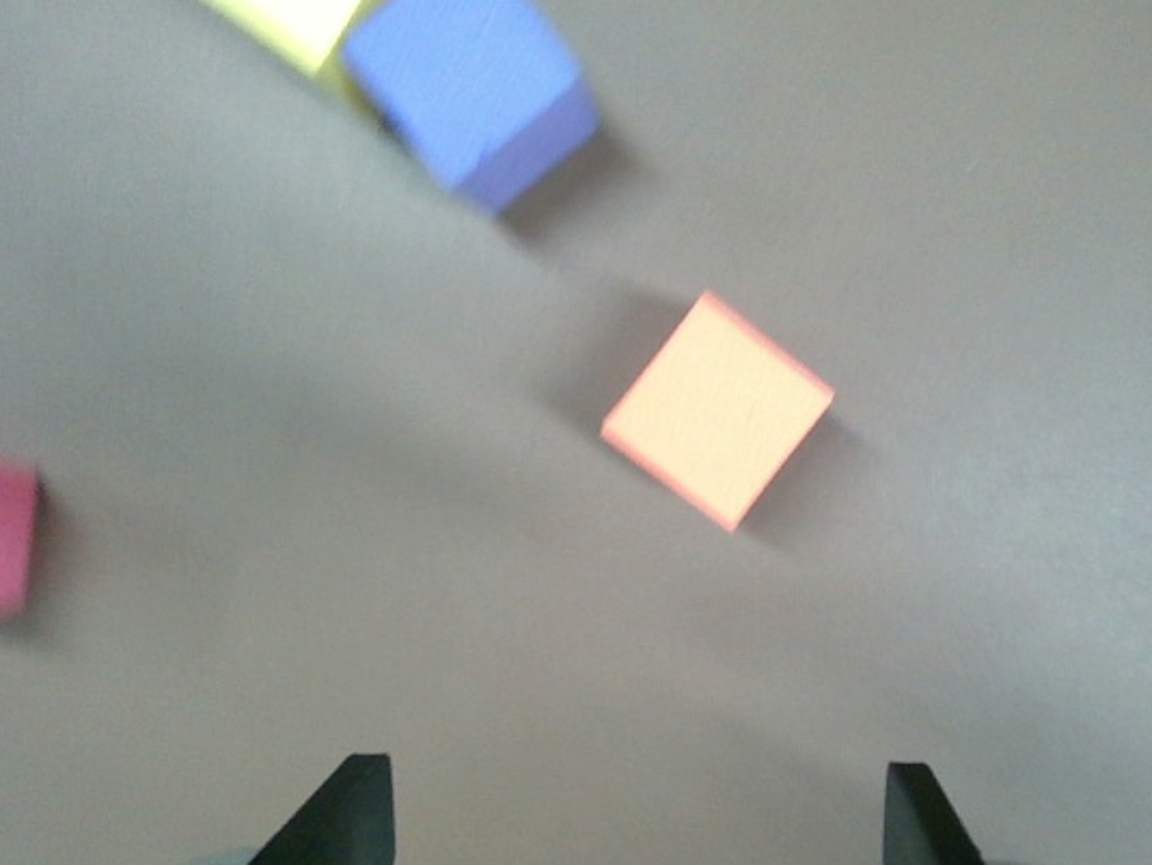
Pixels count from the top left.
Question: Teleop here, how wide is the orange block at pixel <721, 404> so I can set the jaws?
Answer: roughly 0.06 m

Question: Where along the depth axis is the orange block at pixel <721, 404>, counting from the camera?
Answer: roughly 0.29 m

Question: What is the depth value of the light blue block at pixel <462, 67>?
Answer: roughly 0.28 m

